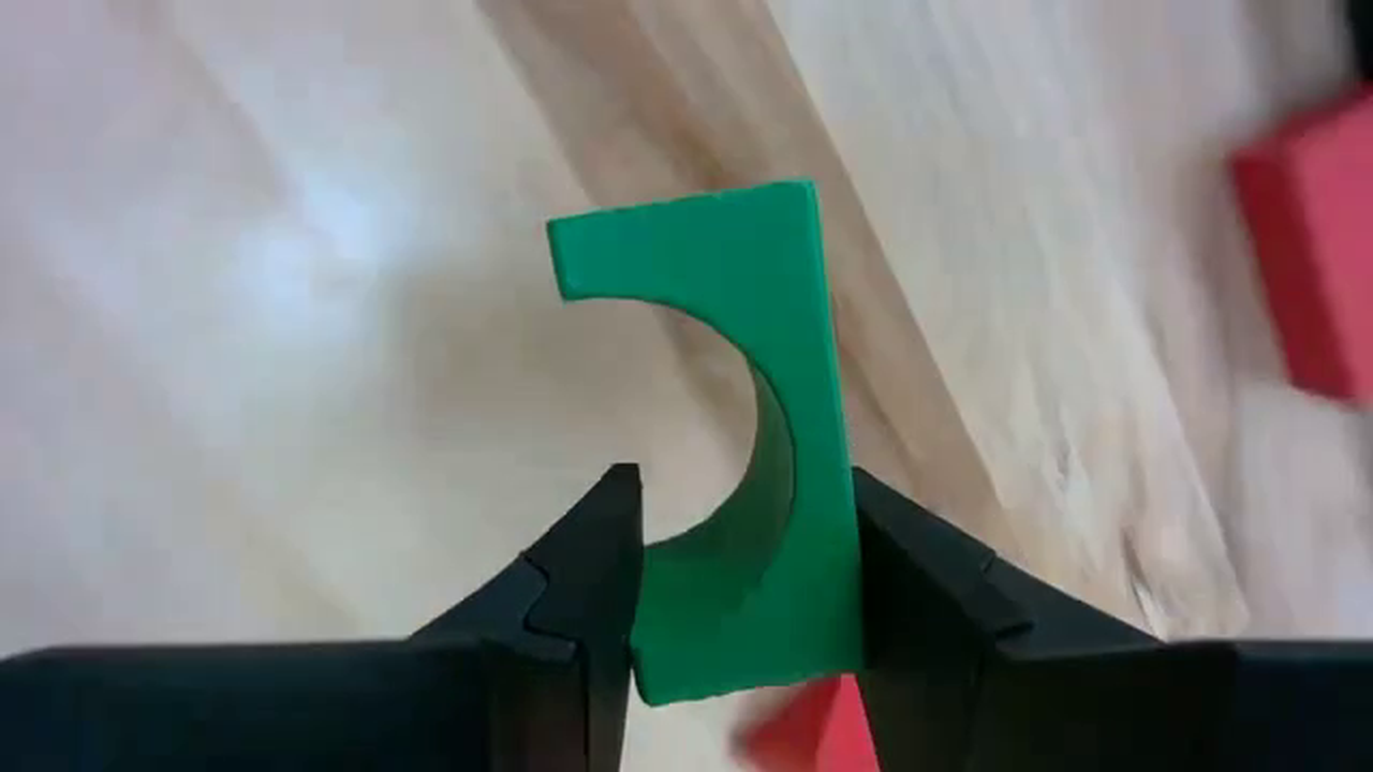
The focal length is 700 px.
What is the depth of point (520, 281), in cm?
13.4
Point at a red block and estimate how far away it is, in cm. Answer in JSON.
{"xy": [1303, 172], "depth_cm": 13.3}
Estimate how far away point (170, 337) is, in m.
0.13
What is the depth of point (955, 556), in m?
0.07
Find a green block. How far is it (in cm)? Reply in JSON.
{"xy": [751, 607], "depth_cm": 8.6}
